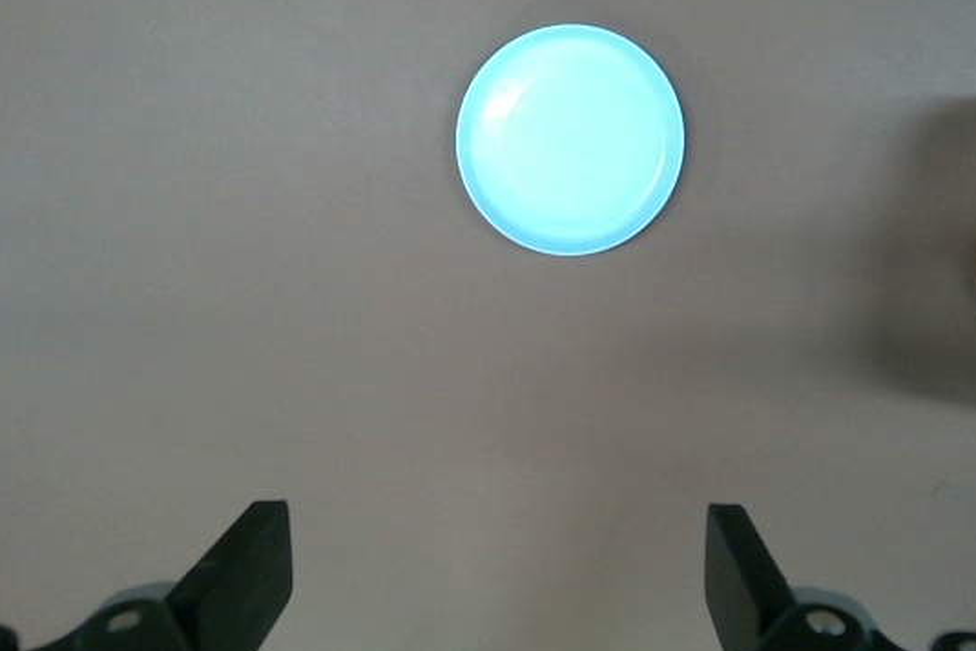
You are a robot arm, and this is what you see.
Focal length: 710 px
Input: Looking at the blue plate, how wide is it?
Output: 18.5 cm
Input: Give me the depth of the blue plate.
Output: 58.3 cm
